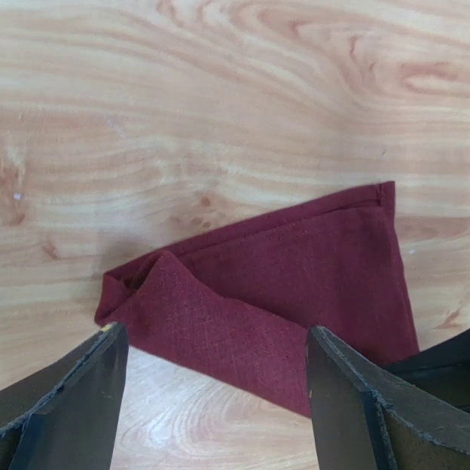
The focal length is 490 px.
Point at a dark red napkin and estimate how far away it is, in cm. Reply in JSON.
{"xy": [220, 298], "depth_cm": 23.7}
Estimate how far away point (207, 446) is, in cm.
25.2
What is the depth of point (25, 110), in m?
0.21
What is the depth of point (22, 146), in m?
0.21
